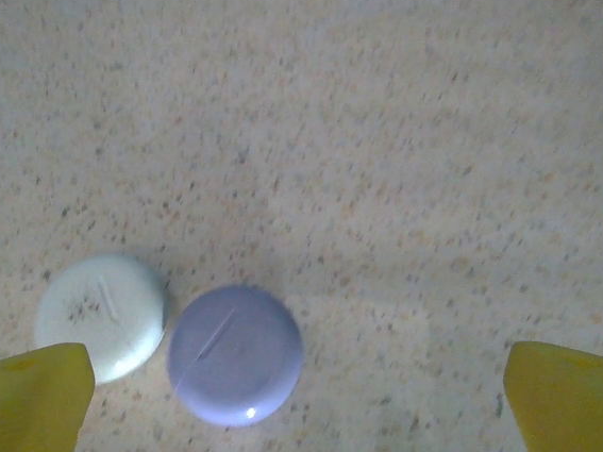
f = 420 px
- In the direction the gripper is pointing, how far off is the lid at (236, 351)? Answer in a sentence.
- In the gripper's forward direction, the gap from the tips to the lid at (236, 351) measures 4.0 centimeters.
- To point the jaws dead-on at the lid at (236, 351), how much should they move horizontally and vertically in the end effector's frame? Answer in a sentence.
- The in-plane displacement from the gripper axis to the lid at (236, 351) amounts to 2.0 centimeters left and 3.6 centimeters down.
